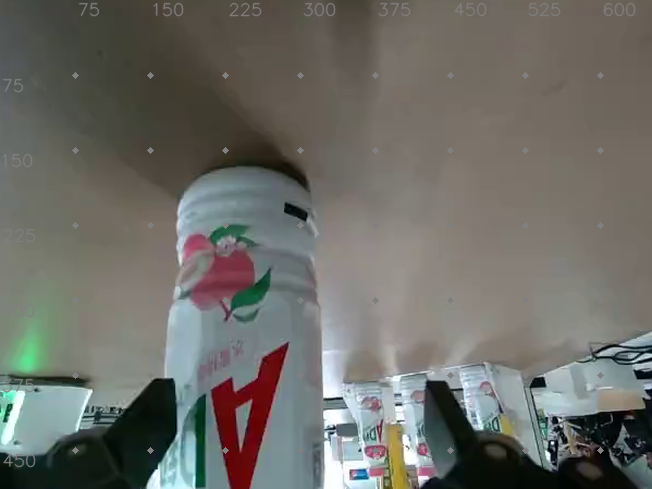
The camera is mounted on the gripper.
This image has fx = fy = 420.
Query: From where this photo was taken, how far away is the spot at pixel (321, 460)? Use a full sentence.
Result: The spot at pixel (321, 460) lies at roughly 160 mm from the camera.
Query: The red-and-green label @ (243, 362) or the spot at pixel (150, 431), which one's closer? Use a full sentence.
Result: The spot at pixel (150, 431) and the red-and-green label @ (243, 362) differ in depth, and the closer of them is the spot at pixel (150, 431).
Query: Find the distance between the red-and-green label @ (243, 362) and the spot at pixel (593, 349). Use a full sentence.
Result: Measured point to point, the red-and-green label @ (243, 362) and the spot at pixel (593, 349) are 798 mm apart.
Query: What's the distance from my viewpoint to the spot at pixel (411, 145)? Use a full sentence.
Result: The spot at pixel (411, 145) appears at a camera distance of 181 mm.
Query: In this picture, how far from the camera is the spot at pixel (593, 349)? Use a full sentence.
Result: The camera is separated from the spot at pixel (593, 349) by 747 mm.
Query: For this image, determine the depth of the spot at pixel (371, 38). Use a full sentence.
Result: In camera coordinates, the spot at pixel (371, 38) has a depth of 132 mm.
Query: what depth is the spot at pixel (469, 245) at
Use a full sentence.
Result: The spot at pixel (469, 245) lies at roughly 284 mm from the camera.
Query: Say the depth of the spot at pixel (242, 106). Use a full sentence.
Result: The estimated depth of the spot at pixel (242, 106) from the camera is 154 mm.
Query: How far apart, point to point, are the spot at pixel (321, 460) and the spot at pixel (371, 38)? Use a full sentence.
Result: Measured in 3D, the distance from the spot at pixel (321, 460) to the spot at pixel (371, 38) is 150 mm.
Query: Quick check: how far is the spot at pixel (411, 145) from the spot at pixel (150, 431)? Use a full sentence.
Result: The 3D distance between the spot at pixel (411, 145) and the spot at pixel (150, 431) comes to 144 mm.
